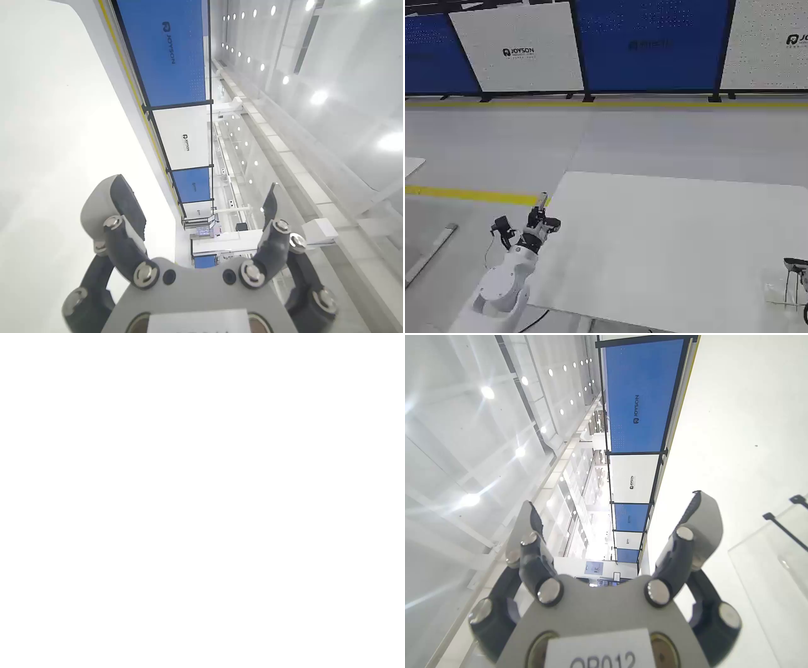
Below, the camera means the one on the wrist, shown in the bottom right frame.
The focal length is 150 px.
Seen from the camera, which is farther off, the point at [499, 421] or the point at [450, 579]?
the point at [499, 421]
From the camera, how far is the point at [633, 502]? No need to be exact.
roughly 3.4 m
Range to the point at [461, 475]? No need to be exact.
roughly 4.2 m
